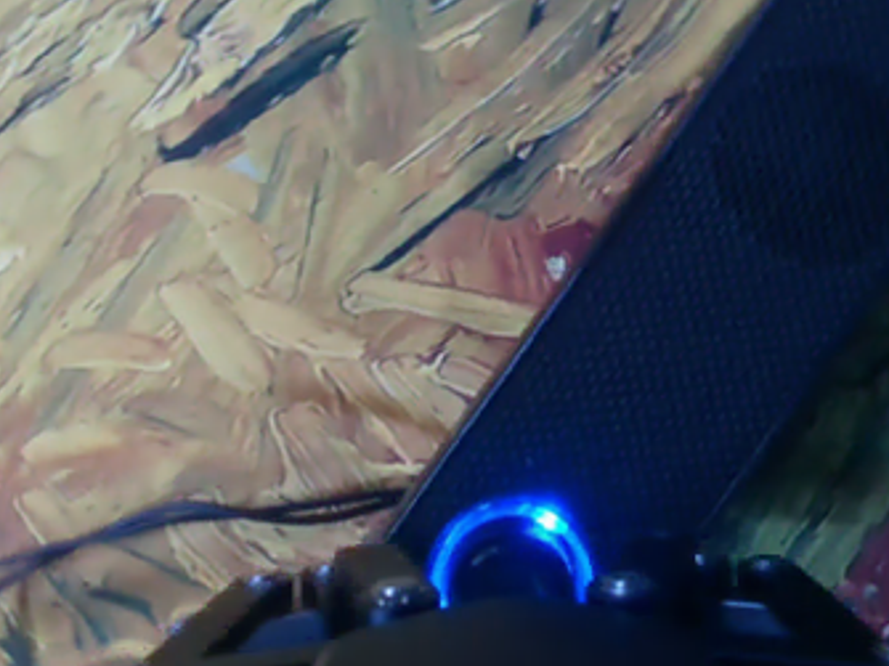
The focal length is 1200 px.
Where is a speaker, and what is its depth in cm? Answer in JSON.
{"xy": [823, 152], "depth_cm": 26.1}
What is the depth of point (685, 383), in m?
0.263
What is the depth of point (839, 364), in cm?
31.7
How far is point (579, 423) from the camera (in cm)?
26.4
